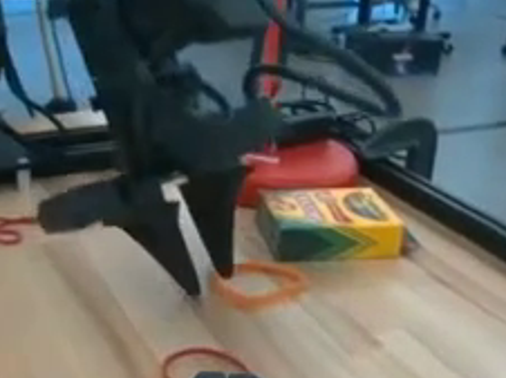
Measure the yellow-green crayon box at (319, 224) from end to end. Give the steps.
True size ≈ 10.7 cm
Edge pixels: (258, 224), (401, 224)
Size in pixels = 401 - 258 = 143 px
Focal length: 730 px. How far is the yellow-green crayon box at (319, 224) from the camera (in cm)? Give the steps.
Distance = focal length * true size / size in pixels = 730 * 10.7 / 143 = 54.6 cm
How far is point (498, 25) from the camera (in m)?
5.14
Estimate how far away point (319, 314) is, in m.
0.48
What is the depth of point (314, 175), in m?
0.63
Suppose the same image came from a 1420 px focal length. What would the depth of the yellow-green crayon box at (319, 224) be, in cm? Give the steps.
Distance = focal length * true size / size in pixels = 1420 * 10.7 / 143 = 106.3 cm
